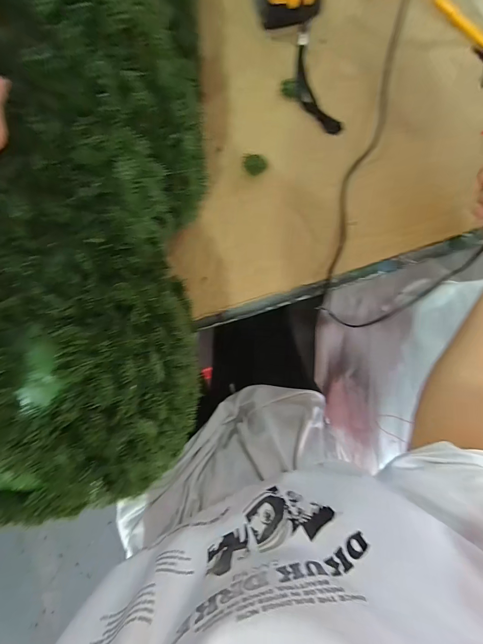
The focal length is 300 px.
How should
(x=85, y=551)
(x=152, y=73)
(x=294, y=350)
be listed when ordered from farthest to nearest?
(x=85, y=551)
(x=294, y=350)
(x=152, y=73)

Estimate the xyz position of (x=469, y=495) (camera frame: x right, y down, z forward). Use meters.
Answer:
(0.201, 0.154, 0.263)

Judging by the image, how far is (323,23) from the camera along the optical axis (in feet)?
1.200

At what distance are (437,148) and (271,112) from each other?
0.211 meters

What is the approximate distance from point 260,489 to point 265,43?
0.542 meters

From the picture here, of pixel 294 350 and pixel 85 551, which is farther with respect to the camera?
pixel 85 551

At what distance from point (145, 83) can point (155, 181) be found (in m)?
0.060

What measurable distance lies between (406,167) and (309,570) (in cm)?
44.4

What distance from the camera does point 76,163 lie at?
18.2cm

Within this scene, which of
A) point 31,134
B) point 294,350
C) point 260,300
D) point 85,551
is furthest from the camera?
point 85,551

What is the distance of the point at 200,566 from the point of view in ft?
1.023

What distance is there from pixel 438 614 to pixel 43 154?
0.369 meters

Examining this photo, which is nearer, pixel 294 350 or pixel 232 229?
pixel 232 229

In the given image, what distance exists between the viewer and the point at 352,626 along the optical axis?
0.194 meters

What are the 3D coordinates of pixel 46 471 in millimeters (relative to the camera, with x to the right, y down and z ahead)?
(-121, 93, 185)

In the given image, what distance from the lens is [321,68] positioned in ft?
1.216

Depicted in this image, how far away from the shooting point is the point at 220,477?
16.92 inches

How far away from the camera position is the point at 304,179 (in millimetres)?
363

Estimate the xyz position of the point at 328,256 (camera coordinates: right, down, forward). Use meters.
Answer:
(0.102, -0.077, 0.352)

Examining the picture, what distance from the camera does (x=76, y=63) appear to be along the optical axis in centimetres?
16.6

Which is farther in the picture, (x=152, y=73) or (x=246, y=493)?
(x=246, y=493)

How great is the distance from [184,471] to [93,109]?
426 mm

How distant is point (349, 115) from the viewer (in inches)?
14.36
